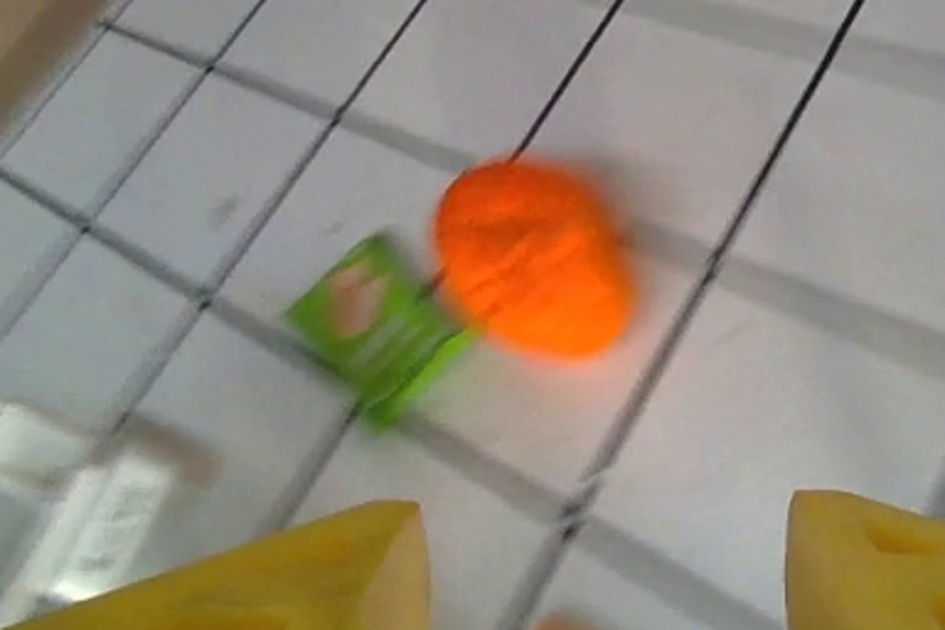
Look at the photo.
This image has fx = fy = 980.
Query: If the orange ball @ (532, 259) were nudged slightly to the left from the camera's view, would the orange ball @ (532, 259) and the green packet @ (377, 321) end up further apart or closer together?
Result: Closer together
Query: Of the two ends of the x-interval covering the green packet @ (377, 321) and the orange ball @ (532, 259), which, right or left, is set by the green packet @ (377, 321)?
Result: Left
